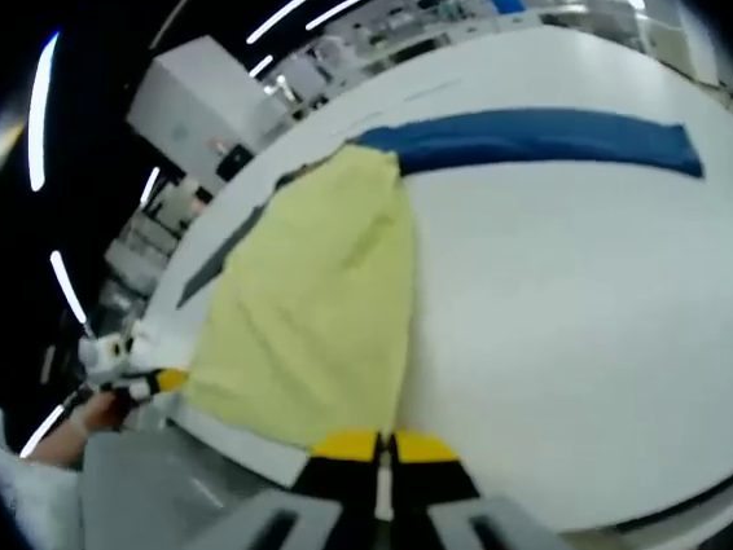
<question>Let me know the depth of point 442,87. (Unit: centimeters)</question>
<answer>38.9</answer>
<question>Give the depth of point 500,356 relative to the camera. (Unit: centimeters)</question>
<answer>11.5</answer>
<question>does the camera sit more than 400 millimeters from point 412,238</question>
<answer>No</answer>
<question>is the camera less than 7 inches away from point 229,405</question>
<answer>No</answer>
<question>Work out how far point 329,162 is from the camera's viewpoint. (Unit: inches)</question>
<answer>15.4</answer>
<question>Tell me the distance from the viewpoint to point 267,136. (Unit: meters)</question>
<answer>2.530</answer>
